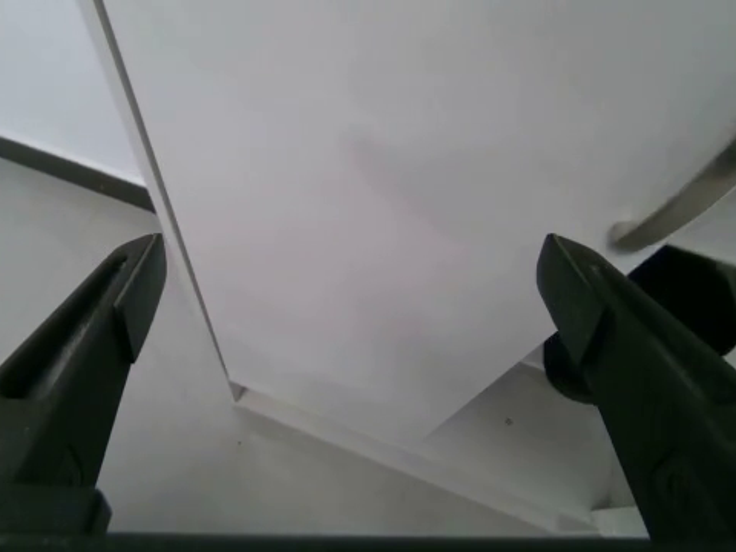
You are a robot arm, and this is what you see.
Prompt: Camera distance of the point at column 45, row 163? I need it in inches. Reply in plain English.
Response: The point at column 45, row 163 sits 38.0 inches from the camera.

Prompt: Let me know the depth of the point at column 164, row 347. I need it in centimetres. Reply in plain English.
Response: From where the picture was taken, the point at column 164, row 347 is about 88.6 centimetres away.

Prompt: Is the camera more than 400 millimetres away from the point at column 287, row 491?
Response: Yep.

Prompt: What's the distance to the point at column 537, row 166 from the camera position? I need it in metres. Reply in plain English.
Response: The point at column 537, row 166 appears at a camera distance of 0.230 metres.

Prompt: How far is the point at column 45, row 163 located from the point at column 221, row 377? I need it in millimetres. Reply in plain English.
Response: The real-world distance between the point at column 45, row 163 and the point at column 221, row 377 is approximately 581 millimetres.

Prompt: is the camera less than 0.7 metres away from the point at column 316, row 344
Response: Yep.

